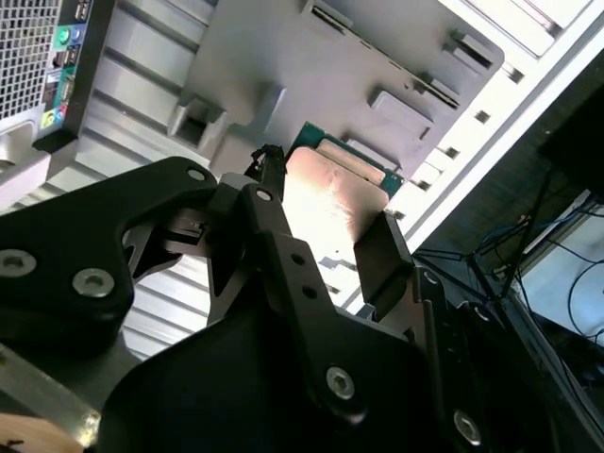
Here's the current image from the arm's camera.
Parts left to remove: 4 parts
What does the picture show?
A black robotic gripper holds a small square metal-topped part with a green edge over a grey metal surface.

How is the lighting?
The metal surfaces are brightly lit with some glare, while the gripper and right side are dark.

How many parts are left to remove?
There are 4 parts left to remove.

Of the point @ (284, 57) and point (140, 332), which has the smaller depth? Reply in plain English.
Weighing the point @ (284, 57) against point (140, 332) for camera distance, the nearer is the point @ (284, 57).

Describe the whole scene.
A black gripper with visible screws fills the lower part of the view and holds a shiny square part with a green edge. Behind it are grey ribbed metal surfaces, with a mesh grille and coloured ports at the upper left. Dark cables lie on the right side.

